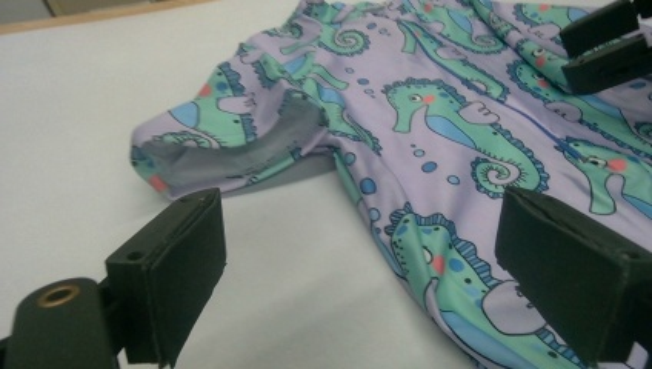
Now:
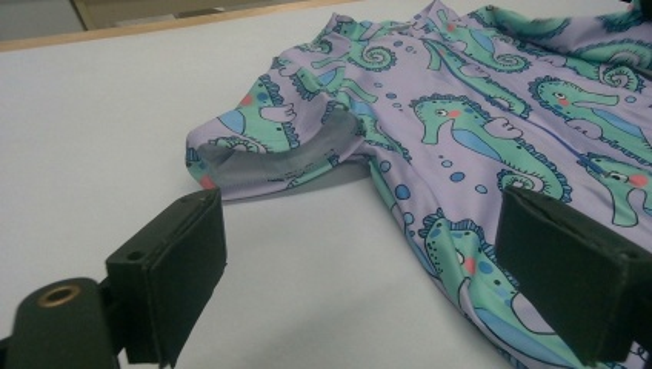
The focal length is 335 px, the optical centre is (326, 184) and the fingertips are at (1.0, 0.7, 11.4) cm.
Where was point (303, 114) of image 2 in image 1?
[263, 105]
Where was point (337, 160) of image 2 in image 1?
[299, 153]
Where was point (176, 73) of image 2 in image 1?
[133, 62]
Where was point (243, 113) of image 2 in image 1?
[199, 104]
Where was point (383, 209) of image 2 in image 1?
[349, 205]
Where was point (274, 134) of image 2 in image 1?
[230, 127]
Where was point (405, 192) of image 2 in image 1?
[371, 186]
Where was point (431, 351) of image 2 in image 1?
[394, 360]
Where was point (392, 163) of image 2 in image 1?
[357, 155]
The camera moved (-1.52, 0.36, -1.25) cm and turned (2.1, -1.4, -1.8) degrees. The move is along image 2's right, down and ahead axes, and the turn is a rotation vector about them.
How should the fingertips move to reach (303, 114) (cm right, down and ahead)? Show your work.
In image 1: (263, 105)
Lens distortion: small
Without the rotation = (263, 105) rotated by (-2.1, 1.4, 1.8) degrees = (274, 116)
Shift in x = 274 − 303 = -29 px
Pixels from centre = 274 − 326 = -52 px
Depth = (focal length × move right − pixels from centre × move ahead) ÷ shift = (335 × (-1.52) − (-52) × (-1.25)) ÷ (-29) = (-509.2 − 65) ÷ (-29) = -574.2 ÷ (-29) = 19.8 cm
Right of the camera = (x − centre x) × depth ÷ focal length = (303 − 326) × 19.8 ÷ 335 = -1.4 cm
Down from the camera = (y − centre y) × depth ÷ focal length = (114 − 184) × 19.8 ÷ 335 = -4.1 cm
From the fingertips = (right, down, depth) − fingertips = (-1.4, -4.1, 19.8) − (1.0, 0.7, 11.4) = (-2.4, -4.8, 8.4) cm
Between the fingers? no
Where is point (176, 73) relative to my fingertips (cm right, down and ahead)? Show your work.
In image 1: (133, 62)
Lens distortion: small
Without the rotation = (133, 62) rotated by (-2.1, 1.4, 1.8) degrees = (150, 72)
Shift in x = 150 − 176 = -26 px
Pixels from centre = 150 − 326 = -176 px
Depth = (focal length × move right − pixels from centre × move ahead) ÷ shift = (335 × (-1.52) − (-176) × (-1.25)) ÷ (-26) = (-509.2 − 220) ÷ (-26) = -729.2 ÷ (-26) = 28.0 cm
Right of the camera ≈ -12.7 cm
Down from the camera ≈ -9.4 cm
From the fingertips = (right, down, depth) − fingertips = (-12.7, -9.4, 28.0) − (1.0, 0.7, 11.4) = (-13.7, -10.1, 16.6) cm
Between the fingers? no
